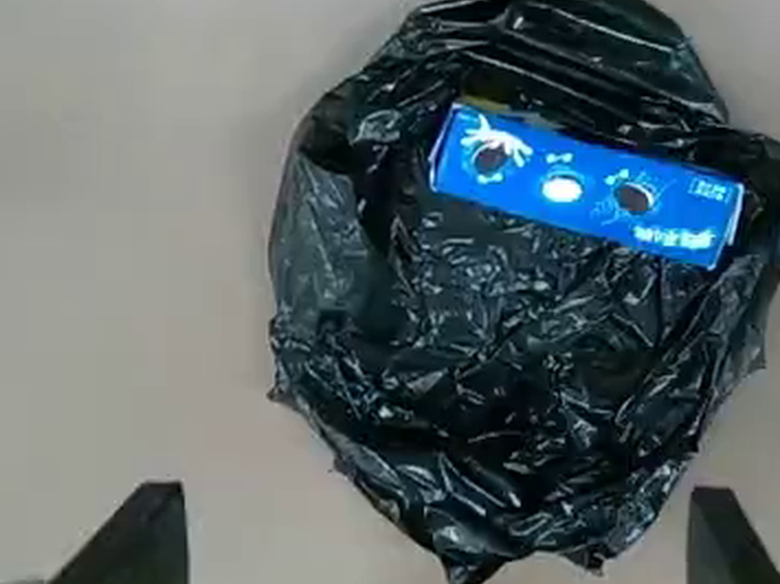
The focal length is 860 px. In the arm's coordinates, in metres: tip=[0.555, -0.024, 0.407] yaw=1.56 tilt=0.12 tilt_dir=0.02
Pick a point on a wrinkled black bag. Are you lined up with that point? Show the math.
Wrinkled black bag: at (515, 380)
Spot straight below the gripper: (480, 167)
Error right in the picture ≈ 0.021 m
Error up in the picture ≈ -0.160 m
Picture right, in the arm's axes = (cos(yaw), sin(yaw)) = (cos(1.56), sin(1.56)) = (0.011, 1.000)
Picture up, in the arm's axes = (-sin(yaw), cos(yaw)) = (-1.000, 0.011)
Move = error right × picture right + error up × picture up = 0.021 × (0.011, 1.000) + (-0.160) × (-1.000, 0.011) = (0.160, 0.019) m
Goal = tip + move = (0.555, -0.024) + (0.160, 0.019) = (0.715, -0.005) m
Length of the move = √(0.160² + 0.019²) = 0.161 m
Lined up (within 0.02 m)? 0.161 ≥ 0.02, so no
